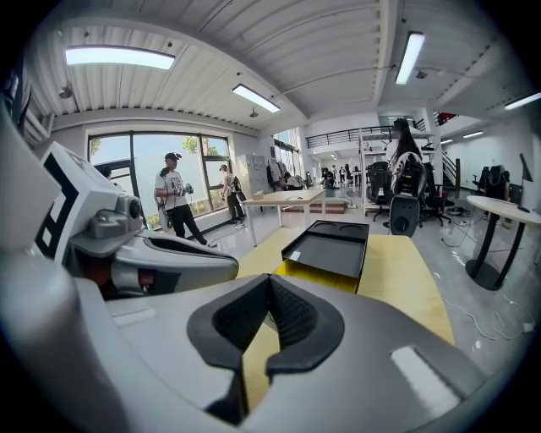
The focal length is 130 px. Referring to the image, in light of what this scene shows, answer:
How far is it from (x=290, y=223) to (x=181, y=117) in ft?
18.318

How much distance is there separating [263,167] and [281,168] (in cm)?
159.4

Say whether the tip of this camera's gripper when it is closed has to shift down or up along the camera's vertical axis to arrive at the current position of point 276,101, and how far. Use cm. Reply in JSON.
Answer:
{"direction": "up", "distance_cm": 431.5}

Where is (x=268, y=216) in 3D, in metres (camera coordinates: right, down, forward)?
(-0.085, 0.195, 5.820)

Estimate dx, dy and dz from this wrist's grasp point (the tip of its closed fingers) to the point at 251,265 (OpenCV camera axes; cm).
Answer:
(-9.8, 24.2, 57.9)

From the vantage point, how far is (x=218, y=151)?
5603 mm

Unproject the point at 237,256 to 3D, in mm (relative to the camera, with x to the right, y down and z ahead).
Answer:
(-813, 1110, 3085)

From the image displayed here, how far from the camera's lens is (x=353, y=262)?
419 mm

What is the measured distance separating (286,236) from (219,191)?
5.520 meters

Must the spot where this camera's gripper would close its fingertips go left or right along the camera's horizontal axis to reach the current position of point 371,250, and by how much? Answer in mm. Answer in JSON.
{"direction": "right", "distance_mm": 569}

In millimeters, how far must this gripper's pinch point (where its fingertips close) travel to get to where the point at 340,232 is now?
636

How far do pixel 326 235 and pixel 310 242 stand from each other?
0.319 feet

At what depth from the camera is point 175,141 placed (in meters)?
3.952

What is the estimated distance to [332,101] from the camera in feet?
12.848

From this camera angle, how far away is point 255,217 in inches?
232.92

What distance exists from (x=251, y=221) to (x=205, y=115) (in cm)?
462.2

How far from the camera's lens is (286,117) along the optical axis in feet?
18.206

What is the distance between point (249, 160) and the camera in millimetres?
5747

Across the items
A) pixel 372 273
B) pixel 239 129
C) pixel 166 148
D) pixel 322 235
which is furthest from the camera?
pixel 239 129

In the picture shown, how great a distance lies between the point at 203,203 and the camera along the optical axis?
5214mm

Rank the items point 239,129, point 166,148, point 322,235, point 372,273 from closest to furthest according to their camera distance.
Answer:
point 372,273
point 322,235
point 166,148
point 239,129

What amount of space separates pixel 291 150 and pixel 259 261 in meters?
9.694

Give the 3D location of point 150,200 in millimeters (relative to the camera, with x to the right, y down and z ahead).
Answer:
(-4054, -428, 3424)

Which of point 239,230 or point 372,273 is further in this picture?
point 239,230

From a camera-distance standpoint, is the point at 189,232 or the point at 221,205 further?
the point at 221,205

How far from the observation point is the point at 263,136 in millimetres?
6689

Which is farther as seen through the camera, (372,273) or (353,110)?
(353,110)
